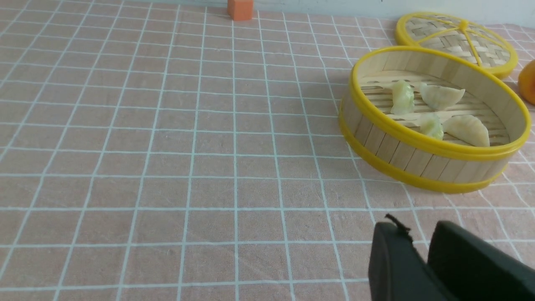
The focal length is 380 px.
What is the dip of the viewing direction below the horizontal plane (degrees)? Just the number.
43
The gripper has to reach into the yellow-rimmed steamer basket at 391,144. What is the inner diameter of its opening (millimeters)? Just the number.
212
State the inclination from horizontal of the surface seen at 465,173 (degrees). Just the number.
89
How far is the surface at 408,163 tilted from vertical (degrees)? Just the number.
1
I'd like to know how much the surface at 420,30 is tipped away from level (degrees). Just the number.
11
